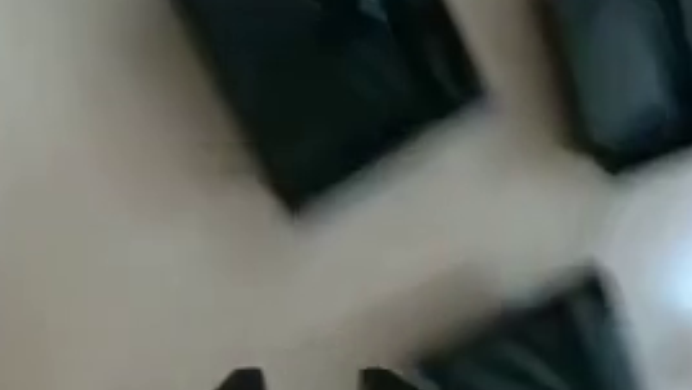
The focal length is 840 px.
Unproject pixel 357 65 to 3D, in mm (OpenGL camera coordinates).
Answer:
(2, 27, -187)

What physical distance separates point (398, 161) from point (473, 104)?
0.069ft

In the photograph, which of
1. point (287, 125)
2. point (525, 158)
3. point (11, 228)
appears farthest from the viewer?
point (525, 158)

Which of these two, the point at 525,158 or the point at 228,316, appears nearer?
the point at 228,316

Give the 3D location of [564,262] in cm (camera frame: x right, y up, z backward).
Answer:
(5.6, -1.8, -22.5)

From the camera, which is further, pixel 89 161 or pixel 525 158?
pixel 525 158

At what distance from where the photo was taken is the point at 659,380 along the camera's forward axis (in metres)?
0.237

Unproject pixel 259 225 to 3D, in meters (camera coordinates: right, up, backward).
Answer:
(-0.019, -0.007, -0.182)

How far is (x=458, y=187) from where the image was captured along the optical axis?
8.31 inches

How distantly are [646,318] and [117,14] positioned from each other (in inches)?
6.31

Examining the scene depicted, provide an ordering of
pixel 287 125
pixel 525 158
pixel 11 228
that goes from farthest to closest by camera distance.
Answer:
1. pixel 525 158
2. pixel 287 125
3. pixel 11 228

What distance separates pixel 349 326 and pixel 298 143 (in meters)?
0.044

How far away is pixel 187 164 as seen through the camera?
17.6cm

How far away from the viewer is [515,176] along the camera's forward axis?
0.723ft

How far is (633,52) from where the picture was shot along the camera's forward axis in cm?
23.1

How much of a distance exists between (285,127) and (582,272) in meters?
0.085

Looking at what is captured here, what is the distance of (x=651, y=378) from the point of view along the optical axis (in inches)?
9.29

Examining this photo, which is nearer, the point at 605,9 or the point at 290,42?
the point at 290,42

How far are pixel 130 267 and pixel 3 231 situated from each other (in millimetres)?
26

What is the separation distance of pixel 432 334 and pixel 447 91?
0.056 metres

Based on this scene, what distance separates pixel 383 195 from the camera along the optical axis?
0.200 m

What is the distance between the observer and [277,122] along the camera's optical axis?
176 millimetres

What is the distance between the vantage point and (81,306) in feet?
0.525
